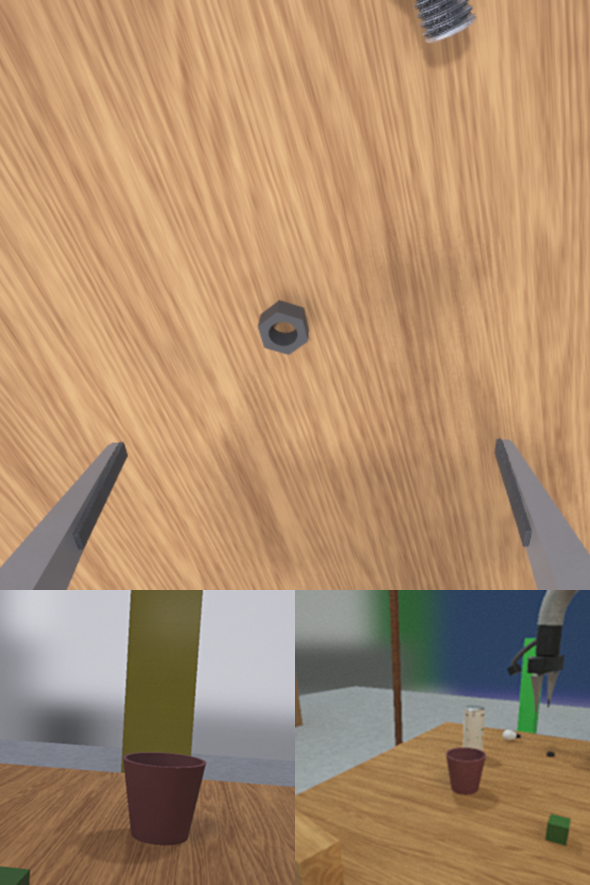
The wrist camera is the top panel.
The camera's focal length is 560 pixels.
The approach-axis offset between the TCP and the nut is 11 centimeters.
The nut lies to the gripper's left.
